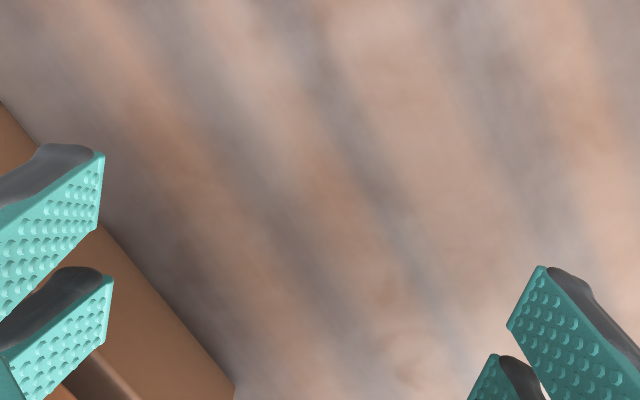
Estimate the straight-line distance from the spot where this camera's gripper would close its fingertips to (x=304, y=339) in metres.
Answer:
0.075

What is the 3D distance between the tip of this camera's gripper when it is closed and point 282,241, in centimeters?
5.3

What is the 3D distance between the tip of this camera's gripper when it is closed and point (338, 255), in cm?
5.4

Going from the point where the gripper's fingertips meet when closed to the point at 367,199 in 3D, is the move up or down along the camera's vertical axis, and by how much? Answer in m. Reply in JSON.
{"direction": "up", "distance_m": 0.025}

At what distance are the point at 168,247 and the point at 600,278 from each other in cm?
16.2

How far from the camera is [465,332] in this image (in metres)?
0.200

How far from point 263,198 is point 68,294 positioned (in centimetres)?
7.7

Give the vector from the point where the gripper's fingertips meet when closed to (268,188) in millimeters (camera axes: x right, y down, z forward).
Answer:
(-14, -29, 43)

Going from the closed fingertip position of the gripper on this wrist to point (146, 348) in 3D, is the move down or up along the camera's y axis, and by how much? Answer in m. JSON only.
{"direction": "down", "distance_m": 0.026}

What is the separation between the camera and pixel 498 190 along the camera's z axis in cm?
17.5

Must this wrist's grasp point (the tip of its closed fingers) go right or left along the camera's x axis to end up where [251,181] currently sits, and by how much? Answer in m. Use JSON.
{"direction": "left", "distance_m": 0.020}

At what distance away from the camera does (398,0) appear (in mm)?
151

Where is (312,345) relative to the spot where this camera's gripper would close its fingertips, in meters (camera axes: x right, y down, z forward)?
(0.001, 0.034, 0.070)

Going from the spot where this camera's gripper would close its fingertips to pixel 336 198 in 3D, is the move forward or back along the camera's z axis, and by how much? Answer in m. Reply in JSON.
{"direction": "forward", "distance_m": 0.044}

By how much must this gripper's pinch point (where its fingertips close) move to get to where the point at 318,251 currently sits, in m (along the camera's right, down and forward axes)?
(0.003, -0.006, 0.052)

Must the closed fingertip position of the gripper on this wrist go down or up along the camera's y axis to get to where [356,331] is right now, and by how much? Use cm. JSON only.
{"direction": "down", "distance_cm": 2.7}

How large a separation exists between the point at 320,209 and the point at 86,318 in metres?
0.086

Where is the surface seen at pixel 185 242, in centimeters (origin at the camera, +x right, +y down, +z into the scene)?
(-5.0, 1.6, 18.5)

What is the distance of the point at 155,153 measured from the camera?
172 millimetres

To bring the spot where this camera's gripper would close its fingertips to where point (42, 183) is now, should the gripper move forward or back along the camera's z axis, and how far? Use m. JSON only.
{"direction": "back", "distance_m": 0.037}
